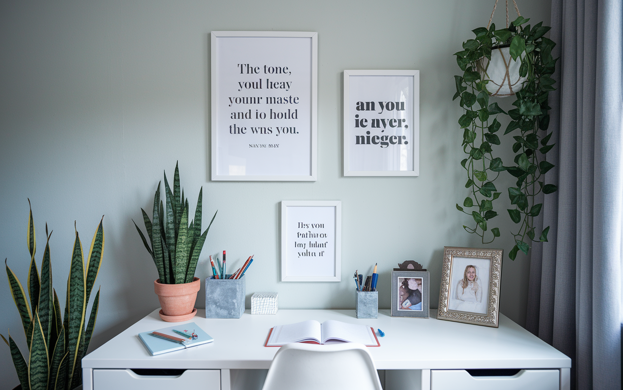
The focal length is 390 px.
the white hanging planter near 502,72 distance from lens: 1.2 m
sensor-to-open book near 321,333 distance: 1.1 m
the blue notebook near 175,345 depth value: 1.0 m
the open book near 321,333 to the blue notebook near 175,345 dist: 0.4 m
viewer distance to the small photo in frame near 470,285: 1.2 m
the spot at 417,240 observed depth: 1.4 m
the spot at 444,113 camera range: 1.3 m
